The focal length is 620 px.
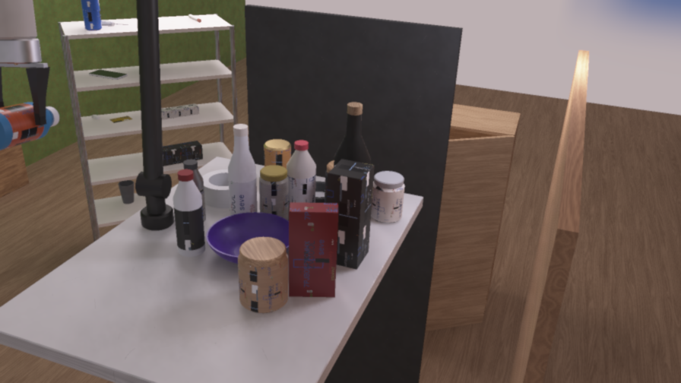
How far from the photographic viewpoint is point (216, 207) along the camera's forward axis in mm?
1454

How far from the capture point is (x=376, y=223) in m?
1.415

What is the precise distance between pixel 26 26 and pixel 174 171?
200.2cm

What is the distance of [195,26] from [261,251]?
1.764 metres

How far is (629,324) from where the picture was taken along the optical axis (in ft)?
8.576

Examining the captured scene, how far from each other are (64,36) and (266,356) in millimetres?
1854

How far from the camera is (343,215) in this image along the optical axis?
47.28 inches

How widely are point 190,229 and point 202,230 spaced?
0.100 feet

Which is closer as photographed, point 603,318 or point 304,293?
point 304,293

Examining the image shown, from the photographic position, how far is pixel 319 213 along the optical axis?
1077 millimetres

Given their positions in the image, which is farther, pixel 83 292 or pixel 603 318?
pixel 603 318

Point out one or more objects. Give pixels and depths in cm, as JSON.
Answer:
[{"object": "bottle", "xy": [188, 216], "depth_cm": 122.2}, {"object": "jar", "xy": [274, 191], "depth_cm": 134.3}]

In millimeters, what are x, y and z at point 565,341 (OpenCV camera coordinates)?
(905, 605, 2497)

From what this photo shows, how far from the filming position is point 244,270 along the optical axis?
42.23 inches

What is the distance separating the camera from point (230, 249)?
1285mm

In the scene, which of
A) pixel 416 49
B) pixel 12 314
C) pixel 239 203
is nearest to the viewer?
pixel 12 314

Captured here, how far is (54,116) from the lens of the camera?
3.049ft

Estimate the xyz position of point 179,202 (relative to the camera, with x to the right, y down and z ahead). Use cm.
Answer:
(-31.4, 2.2, 121.0)
